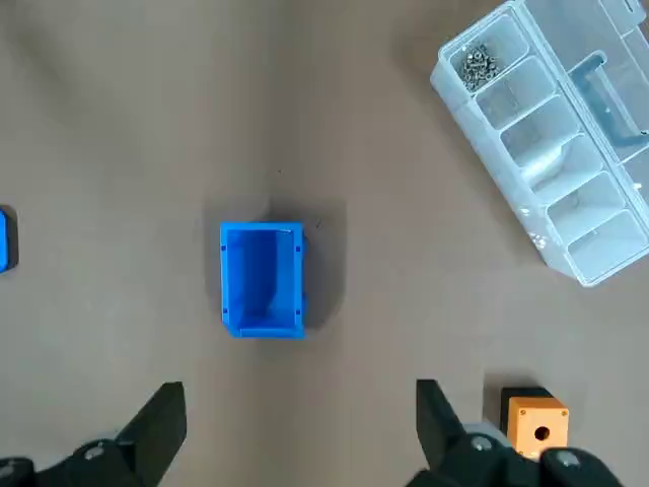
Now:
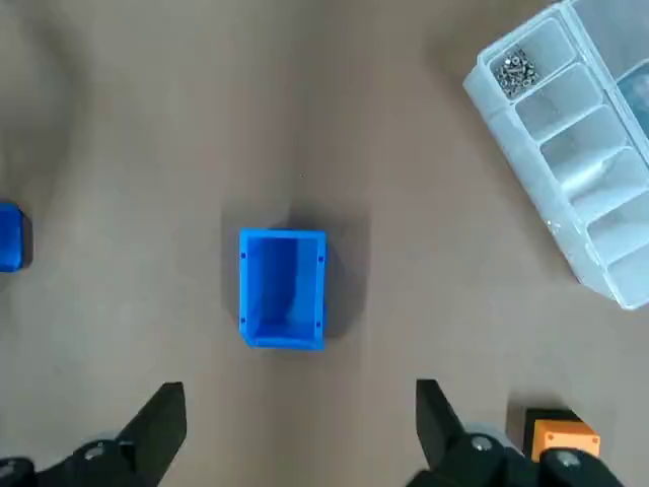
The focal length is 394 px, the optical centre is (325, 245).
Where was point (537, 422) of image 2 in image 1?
[512, 399]
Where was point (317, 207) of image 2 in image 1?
[295, 200]
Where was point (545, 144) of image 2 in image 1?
[505, 133]
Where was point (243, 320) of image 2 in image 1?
[226, 311]
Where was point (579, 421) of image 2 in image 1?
[550, 396]
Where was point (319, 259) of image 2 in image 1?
[297, 249]
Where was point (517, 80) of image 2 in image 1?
[480, 74]
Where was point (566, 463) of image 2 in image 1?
on the gripper
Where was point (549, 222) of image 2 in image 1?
[515, 208]
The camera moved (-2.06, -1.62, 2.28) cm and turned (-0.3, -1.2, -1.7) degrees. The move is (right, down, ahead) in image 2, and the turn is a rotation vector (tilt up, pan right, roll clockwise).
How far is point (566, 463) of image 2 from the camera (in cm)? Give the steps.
Match in image 1: it moves with the camera, so can't triangulate
Estimated depth ~ 8.8 cm
